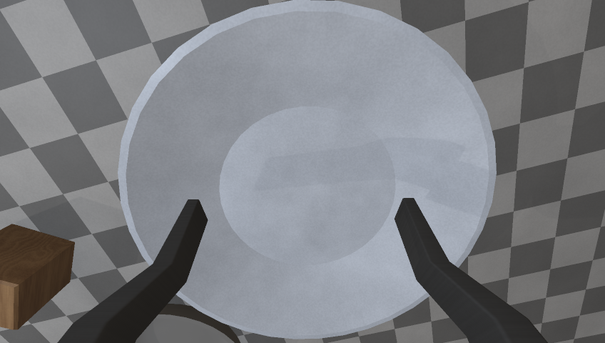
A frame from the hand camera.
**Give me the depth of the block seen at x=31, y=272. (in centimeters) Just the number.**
11.1

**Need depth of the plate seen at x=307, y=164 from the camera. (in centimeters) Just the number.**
11.6

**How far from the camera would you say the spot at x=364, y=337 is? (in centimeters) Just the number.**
16.9

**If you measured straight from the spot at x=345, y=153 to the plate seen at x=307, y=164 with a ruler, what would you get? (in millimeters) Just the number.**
19

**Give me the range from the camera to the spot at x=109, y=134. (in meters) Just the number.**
0.112

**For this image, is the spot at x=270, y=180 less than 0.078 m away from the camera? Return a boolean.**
false

